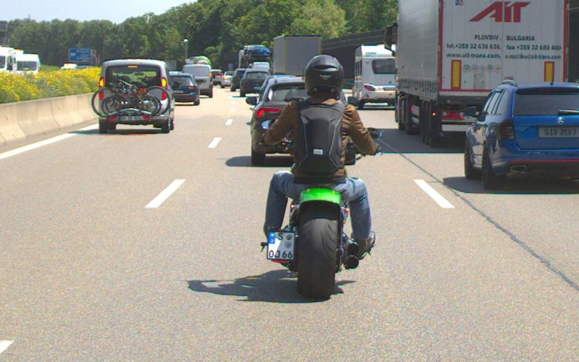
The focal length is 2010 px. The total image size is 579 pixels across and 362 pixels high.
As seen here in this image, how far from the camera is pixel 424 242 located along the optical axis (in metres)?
18.4

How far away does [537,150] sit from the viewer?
1012 inches

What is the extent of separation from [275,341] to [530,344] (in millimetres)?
1459

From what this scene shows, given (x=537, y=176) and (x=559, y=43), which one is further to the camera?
(x=559, y=43)

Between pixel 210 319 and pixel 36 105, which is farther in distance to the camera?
pixel 36 105

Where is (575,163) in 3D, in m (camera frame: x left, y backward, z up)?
(-3.63, -25.54, 0.22)

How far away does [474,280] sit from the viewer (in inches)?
594

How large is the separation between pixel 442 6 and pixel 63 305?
30787 mm

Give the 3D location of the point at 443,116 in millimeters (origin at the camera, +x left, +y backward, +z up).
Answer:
(-3390, -44349, 1406)

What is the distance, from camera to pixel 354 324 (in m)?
12.4

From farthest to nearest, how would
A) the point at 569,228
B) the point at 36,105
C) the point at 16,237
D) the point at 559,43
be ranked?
the point at 36,105 → the point at 559,43 → the point at 569,228 → the point at 16,237

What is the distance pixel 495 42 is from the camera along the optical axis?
3870 cm

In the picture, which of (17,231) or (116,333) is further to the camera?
(17,231)

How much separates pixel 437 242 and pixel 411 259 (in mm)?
1890

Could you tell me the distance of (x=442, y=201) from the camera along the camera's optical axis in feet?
79.4

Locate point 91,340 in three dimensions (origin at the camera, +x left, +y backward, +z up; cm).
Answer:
(113, -1160, -91)

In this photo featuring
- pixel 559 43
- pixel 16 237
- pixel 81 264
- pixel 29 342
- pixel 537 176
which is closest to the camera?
pixel 29 342

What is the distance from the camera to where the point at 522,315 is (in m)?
12.9

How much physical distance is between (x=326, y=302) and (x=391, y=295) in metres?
1.08

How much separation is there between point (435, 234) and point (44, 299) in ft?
20.7

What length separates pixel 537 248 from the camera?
712 inches

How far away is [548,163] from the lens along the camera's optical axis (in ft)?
83.8

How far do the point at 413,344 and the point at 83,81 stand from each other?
49.2 meters
